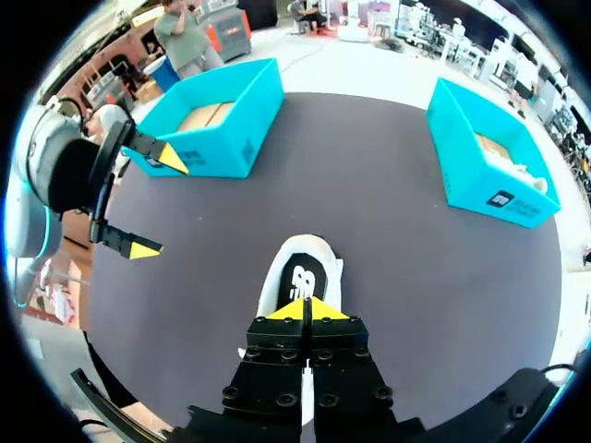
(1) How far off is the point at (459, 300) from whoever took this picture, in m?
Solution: Somewhere near 0.250 m.
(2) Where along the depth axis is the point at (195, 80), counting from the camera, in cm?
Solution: It's about 39.2 cm away.
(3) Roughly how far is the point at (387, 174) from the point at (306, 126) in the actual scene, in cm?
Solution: It comes to 21.7 cm.
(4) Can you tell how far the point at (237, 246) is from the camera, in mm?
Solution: Its depth is about 322 mm.
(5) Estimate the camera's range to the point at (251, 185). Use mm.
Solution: About 365 mm from the camera.
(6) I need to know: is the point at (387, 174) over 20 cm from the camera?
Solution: yes
